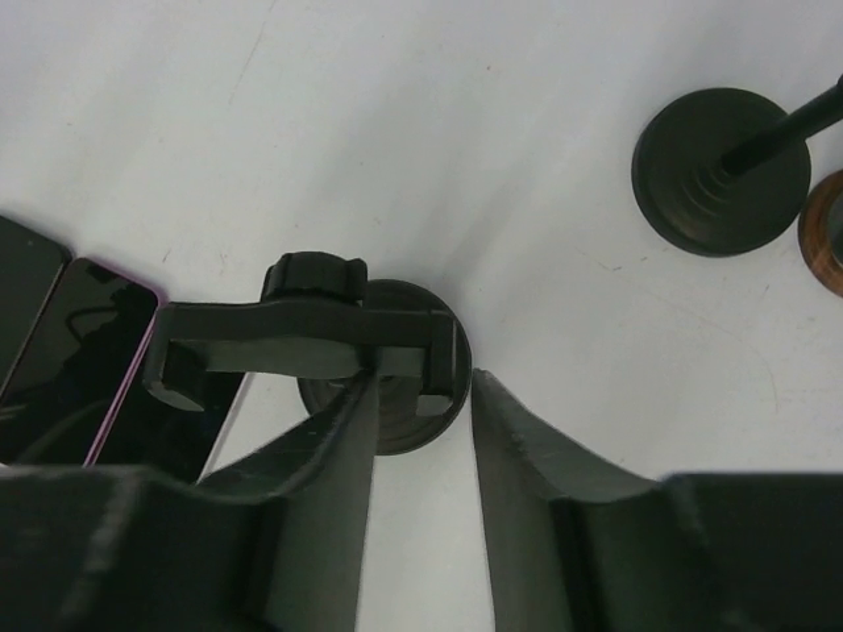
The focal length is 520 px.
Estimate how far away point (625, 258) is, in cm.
34.3
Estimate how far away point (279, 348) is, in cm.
14.8
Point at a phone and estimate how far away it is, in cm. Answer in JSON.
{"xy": [66, 389], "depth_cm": 33.9}
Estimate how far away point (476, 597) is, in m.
0.334
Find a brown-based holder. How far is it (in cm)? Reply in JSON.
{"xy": [814, 227], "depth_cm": 33.4}
